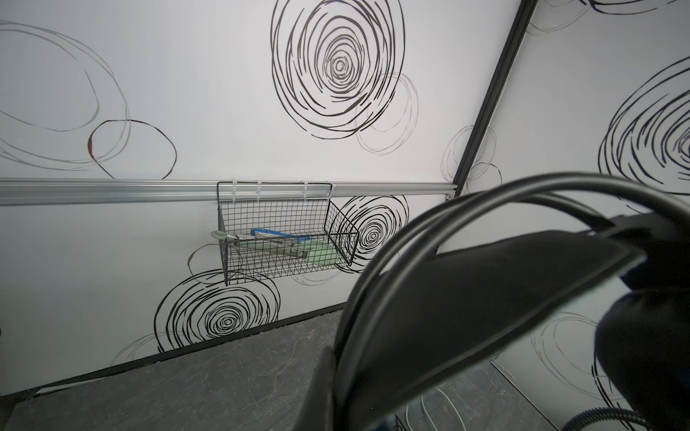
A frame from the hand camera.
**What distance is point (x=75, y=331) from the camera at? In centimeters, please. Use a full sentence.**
The range from the camera to point (x=75, y=331) is 52.1 cm.

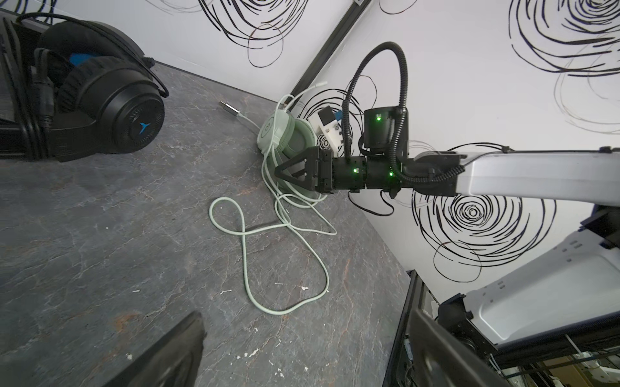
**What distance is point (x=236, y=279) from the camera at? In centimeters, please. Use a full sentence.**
The range from the camera to point (x=236, y=279) is 29.1 cm.

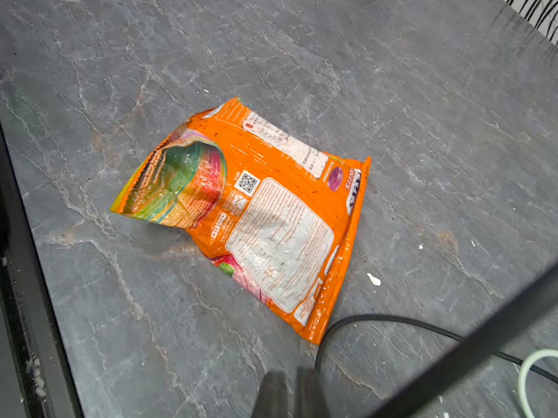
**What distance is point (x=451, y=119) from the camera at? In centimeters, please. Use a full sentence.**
The range from the camera to point (x=451, y=119) is 34.7 cm.

